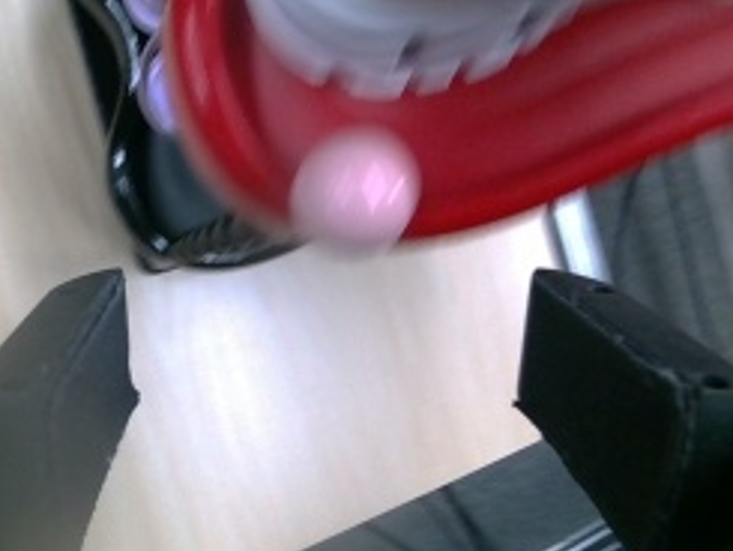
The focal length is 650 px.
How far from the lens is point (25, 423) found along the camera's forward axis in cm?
6.3

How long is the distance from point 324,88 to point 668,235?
1372 millimetres

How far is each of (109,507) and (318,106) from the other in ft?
1.280

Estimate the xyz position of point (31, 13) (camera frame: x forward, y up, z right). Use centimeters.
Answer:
(43.1, 18.7, -23.7)

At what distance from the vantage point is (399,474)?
55.6 centimetres

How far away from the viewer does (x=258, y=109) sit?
18.3 cm

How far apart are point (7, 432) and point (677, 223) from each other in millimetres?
1515

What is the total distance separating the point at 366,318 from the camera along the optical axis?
0.543 metres

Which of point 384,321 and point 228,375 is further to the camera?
point 384,321

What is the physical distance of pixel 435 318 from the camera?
0.569m

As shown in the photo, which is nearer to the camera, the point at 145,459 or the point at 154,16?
the point at 154,16

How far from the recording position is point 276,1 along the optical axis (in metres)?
0.180

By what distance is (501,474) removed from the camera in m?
1.348

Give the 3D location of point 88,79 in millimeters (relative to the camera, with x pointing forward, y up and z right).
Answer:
(447, 143, -202)

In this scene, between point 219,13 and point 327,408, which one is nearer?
point 219,13

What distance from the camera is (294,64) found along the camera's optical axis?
0.185 metres

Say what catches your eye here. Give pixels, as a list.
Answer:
- pink knob [357, 190]

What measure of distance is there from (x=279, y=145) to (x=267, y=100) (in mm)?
15
